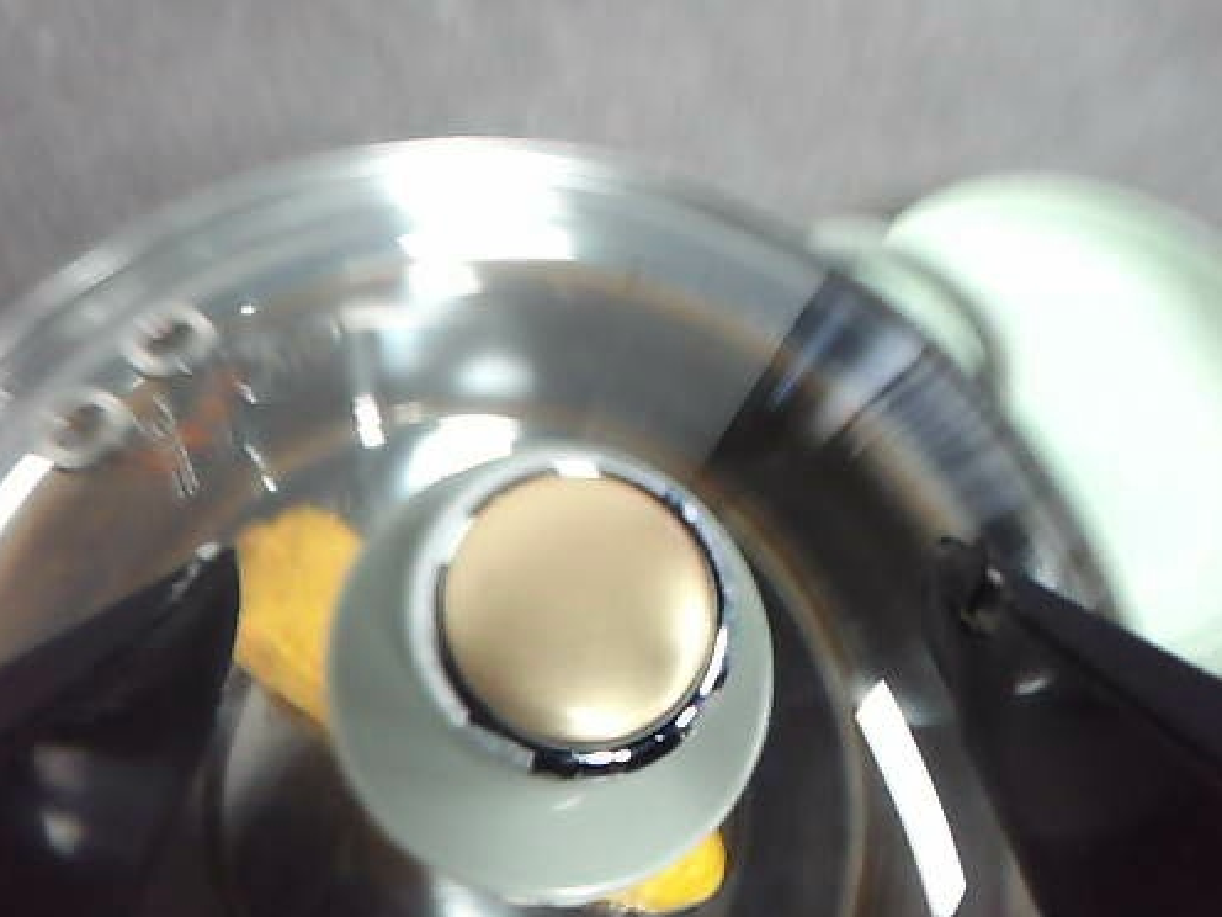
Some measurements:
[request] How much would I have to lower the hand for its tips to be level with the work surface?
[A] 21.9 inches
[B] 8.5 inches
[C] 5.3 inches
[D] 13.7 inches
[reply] B
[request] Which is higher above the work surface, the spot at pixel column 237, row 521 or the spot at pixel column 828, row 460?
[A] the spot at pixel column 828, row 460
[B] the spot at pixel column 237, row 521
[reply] A
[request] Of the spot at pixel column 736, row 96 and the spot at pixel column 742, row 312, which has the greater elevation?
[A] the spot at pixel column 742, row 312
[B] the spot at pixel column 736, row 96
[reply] A
